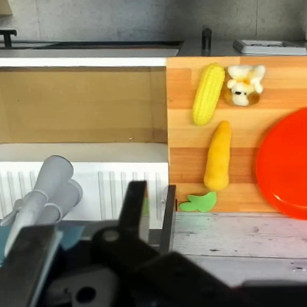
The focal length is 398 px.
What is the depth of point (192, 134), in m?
0.607
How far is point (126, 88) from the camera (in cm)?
67.1
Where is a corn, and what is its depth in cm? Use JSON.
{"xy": [209, 94], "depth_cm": 54.2}
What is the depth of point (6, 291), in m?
0.091
